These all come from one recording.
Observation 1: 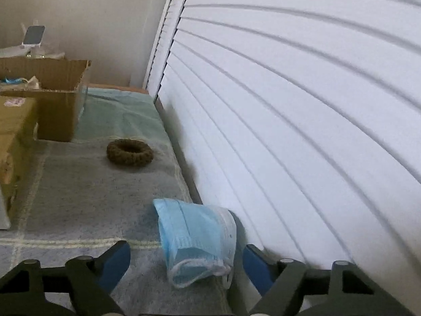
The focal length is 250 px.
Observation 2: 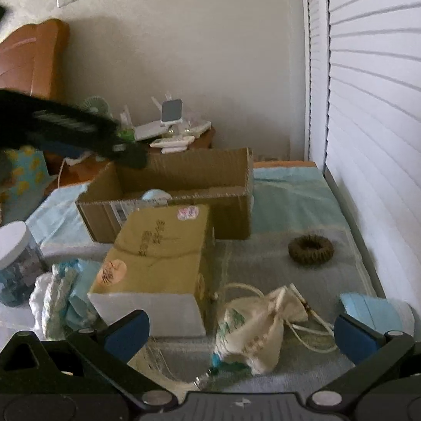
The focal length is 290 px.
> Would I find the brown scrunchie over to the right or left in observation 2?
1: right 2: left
1
